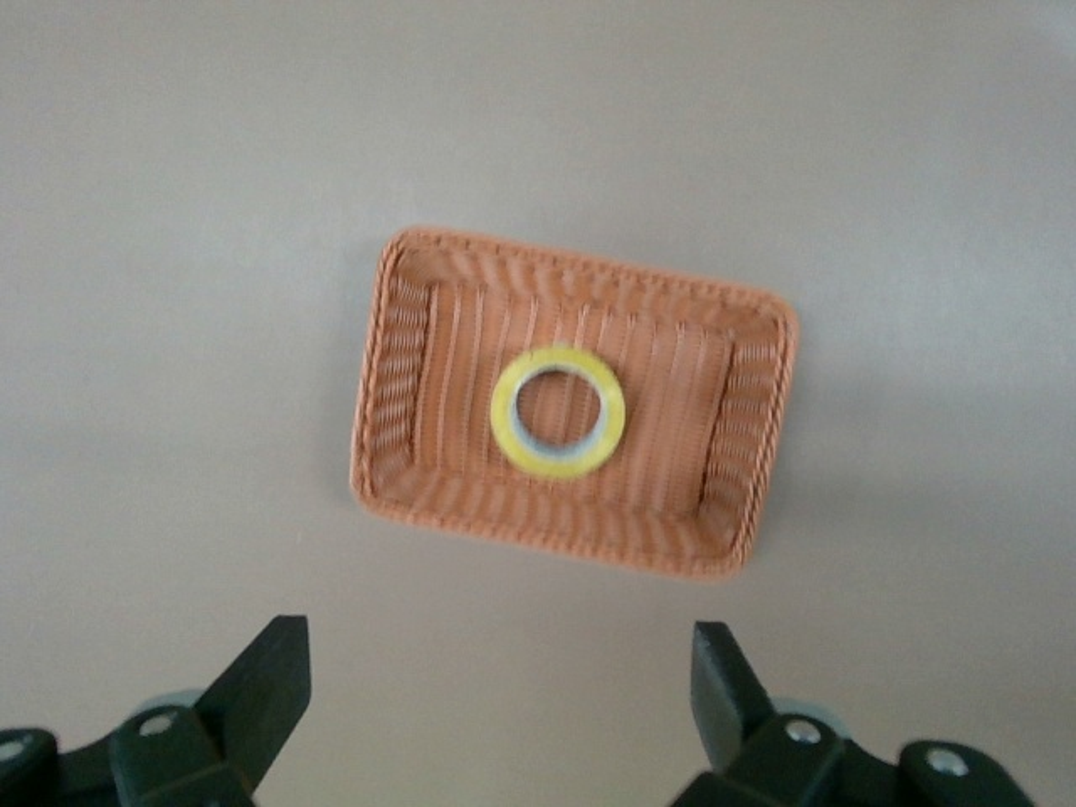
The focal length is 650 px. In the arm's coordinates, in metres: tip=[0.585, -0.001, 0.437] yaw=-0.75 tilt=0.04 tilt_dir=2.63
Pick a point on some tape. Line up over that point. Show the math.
Tape: pixel (535, 458)
Spot straight below the gripper: (550, 432)
Gap right in the picture ≈ -0.013 m
Gap up in the picture ≈ -0.019 m
Picture right, in the arm's axes = (cos(yaw), sin(yaw)) = (cos(-0.75), sin(-0.75)) = (0.732, -0.682)
Picture up, in the arm's axes = (-sin(yaw), cos(yaw)) = (0.682, 0.732)
Move = gap right · picture right + gap up · picture up = -0.013 · (0.732, -0.682) + (-0.019) · (0.682, 0.732) = (-0.022, -0.005) m
Target = tip + move = (0.585, -0.001) + (-0.022, -0.005) = (0.563, -0.006) m
Length of the move = √((-0.022)² + (-0.005)²) = 0.023 m
Lined up before the move (within 0.02 m)? 0.023 ≥ 0.02, so no
